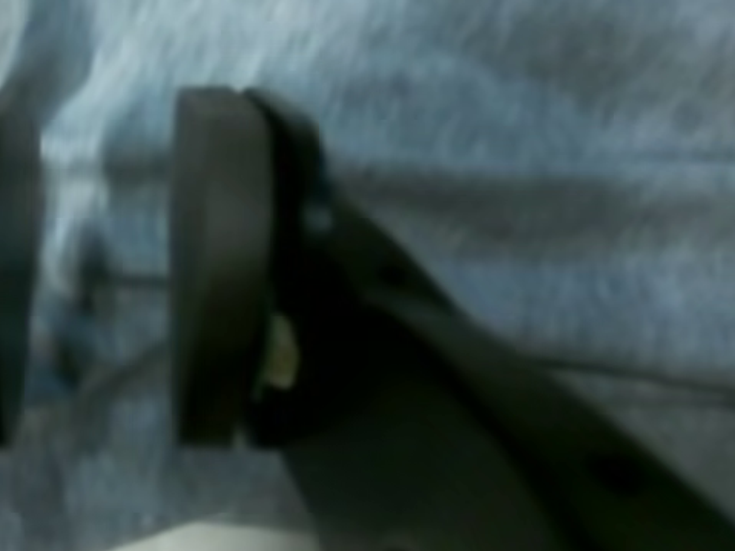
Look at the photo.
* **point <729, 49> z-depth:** 200 mm.
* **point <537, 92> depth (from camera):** 187 mm.
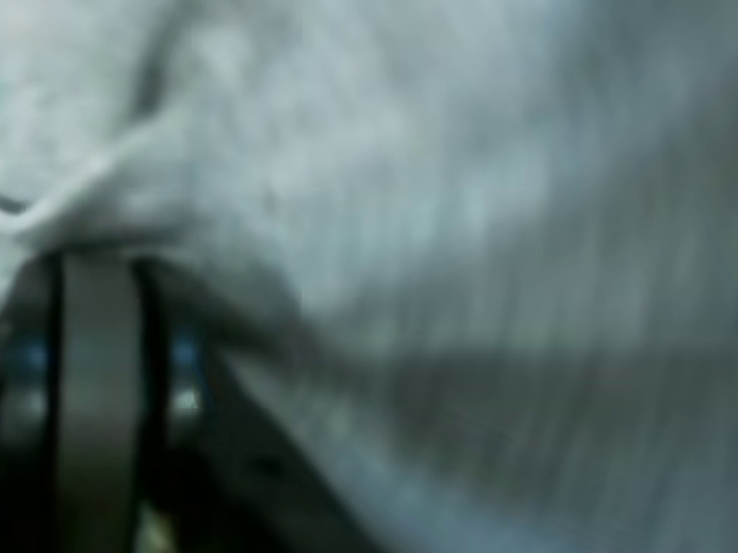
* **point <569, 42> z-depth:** 140 mm.
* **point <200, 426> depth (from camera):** 91 mm.
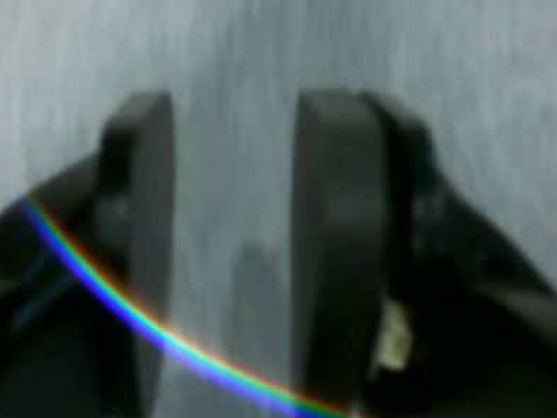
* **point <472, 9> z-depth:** 254 mm.
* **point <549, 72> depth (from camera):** 268 mm.
